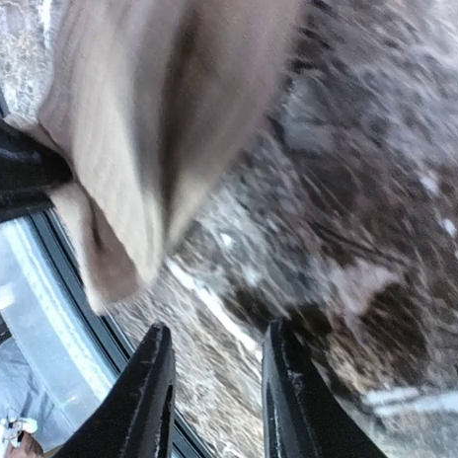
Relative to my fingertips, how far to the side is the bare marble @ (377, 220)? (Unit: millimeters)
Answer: My estimate is 30 millimeters right.
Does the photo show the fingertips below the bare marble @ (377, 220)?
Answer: Yes.
